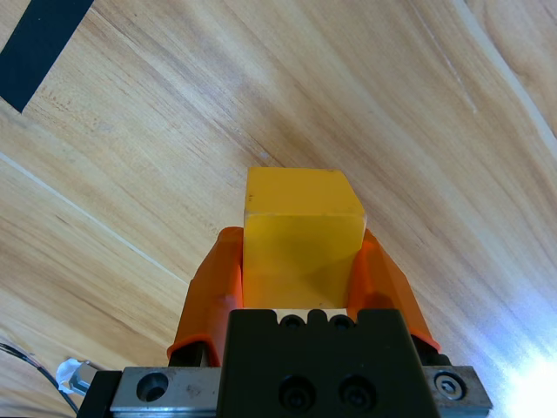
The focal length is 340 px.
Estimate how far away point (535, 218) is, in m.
0.208
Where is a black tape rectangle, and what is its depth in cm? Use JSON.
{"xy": [47, 25], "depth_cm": 15.7}
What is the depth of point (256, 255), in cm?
11.9
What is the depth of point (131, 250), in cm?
21.5
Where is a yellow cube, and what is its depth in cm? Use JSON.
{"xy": [305, 218], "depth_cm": 11.3}
